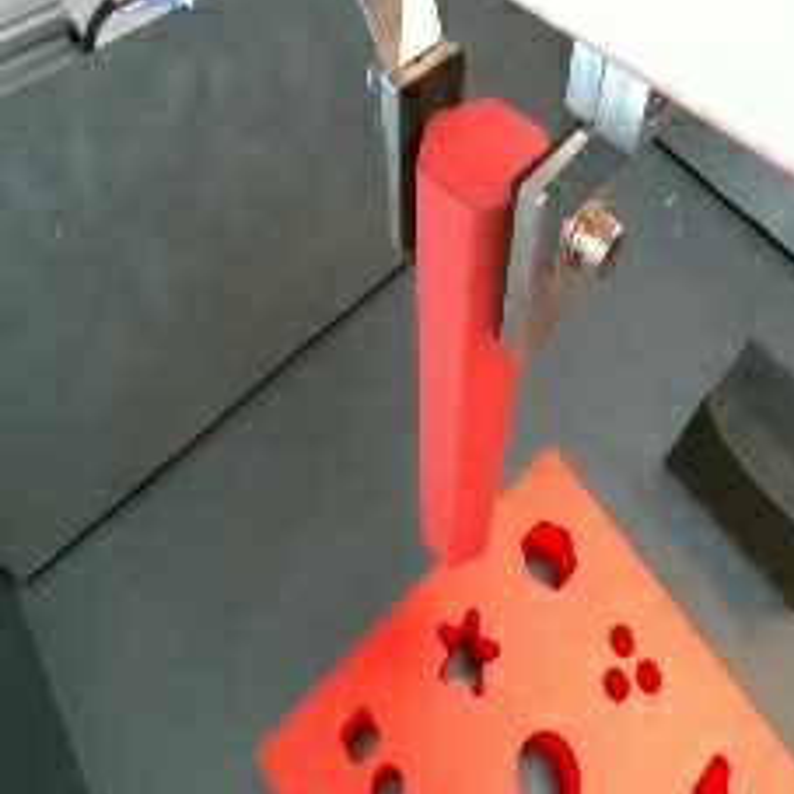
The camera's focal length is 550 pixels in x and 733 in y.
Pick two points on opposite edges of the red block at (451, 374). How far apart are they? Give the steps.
True span: about 15.6 cm
Opposite edges: (428, 541), (489, 104)
Apparent span = sqrt((489 - 428)^2 + (541 - 104)^2) = 441 px
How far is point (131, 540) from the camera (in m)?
0.39
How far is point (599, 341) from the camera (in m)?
0.47
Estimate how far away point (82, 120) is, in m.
0.36
